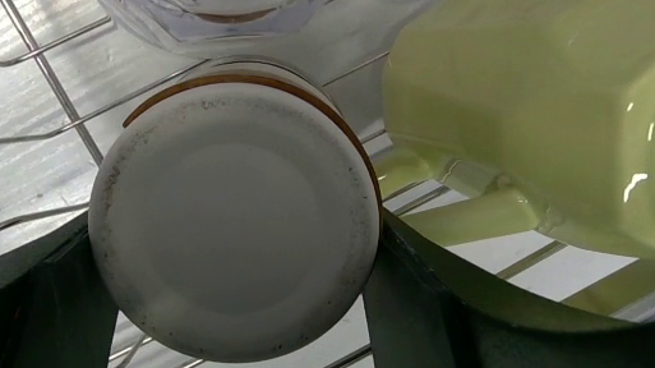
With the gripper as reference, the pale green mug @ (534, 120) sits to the right.
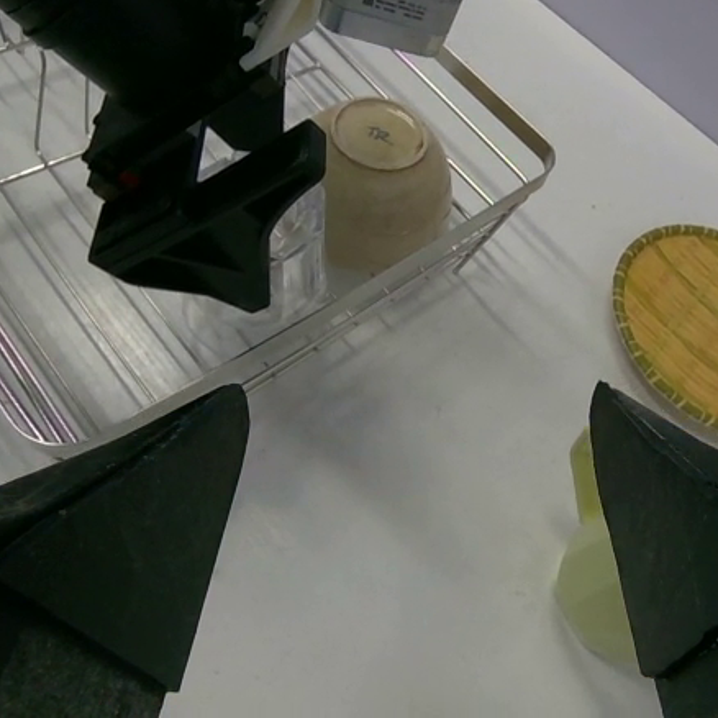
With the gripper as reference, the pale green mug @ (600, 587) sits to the right.
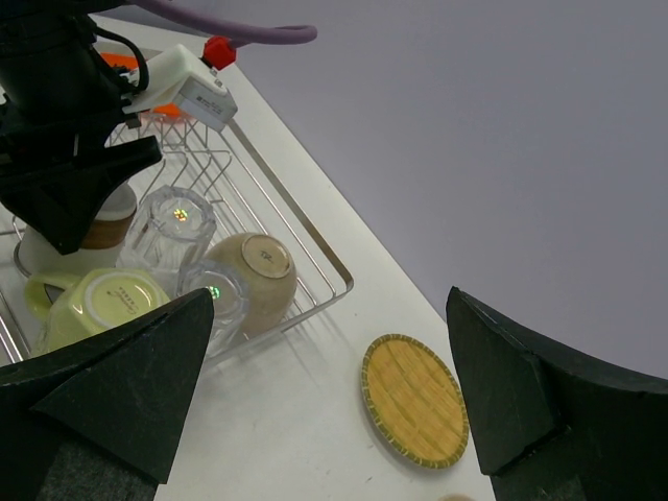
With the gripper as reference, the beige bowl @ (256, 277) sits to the left.
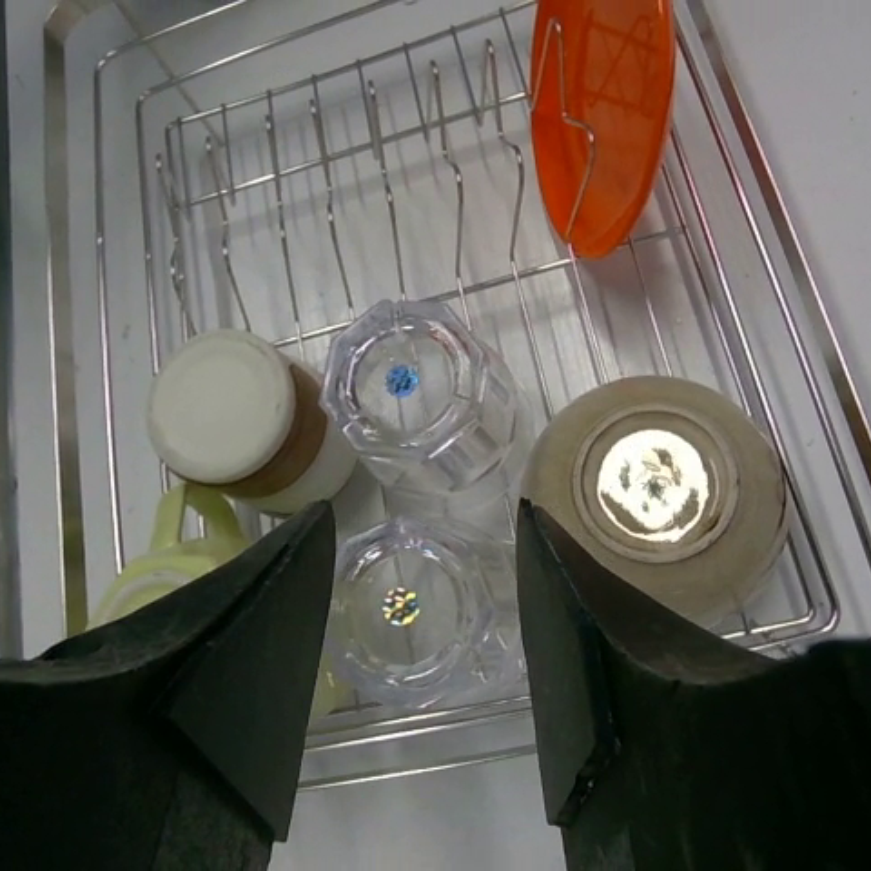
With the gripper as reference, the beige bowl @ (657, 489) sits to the right.
